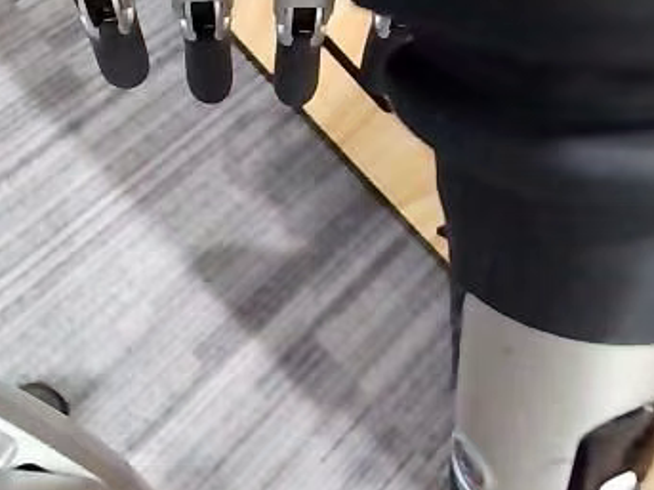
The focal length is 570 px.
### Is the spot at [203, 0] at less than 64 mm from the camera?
No.

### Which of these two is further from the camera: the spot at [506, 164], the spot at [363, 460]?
The spot at [363, 460].

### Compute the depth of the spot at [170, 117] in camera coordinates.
About 670 mm.

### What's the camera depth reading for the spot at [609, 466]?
About 86 mm.

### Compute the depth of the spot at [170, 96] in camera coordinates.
About 677 mm.

